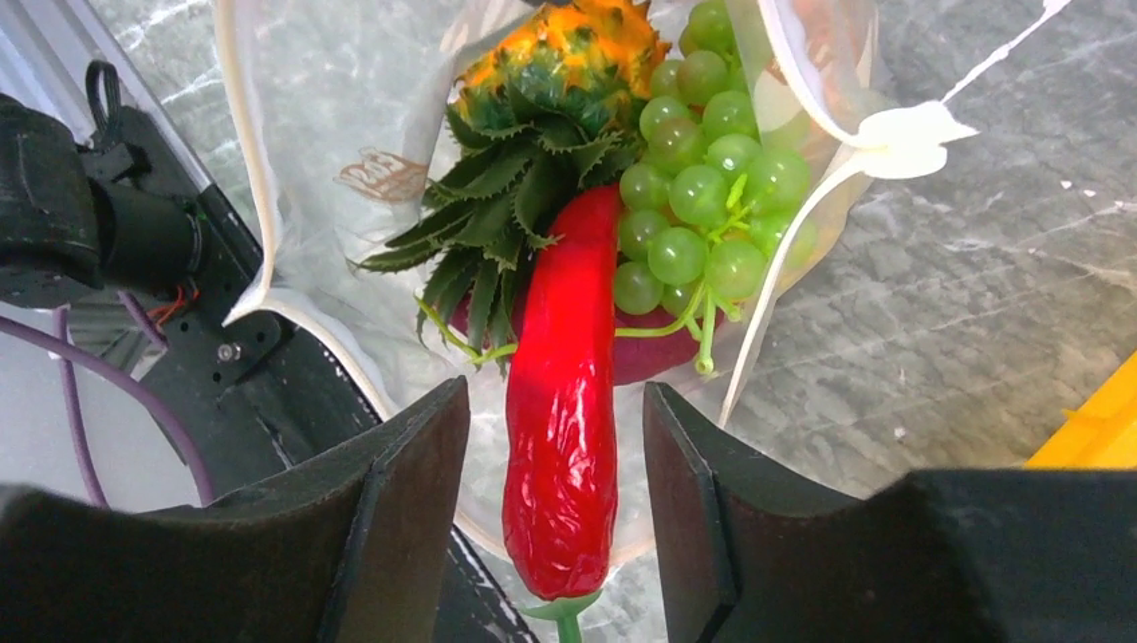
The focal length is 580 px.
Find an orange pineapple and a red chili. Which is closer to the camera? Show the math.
Orange pineapple: pixel (575, 54), depth ~ 21.9 cm
Red chili: pixel (563, 402), depth ~ 14.8 cm
Compare the depths: 14.8 < 21.9
Answer: red chili
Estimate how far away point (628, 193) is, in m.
0.200
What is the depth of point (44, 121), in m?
0.270
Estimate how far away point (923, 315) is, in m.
0.292
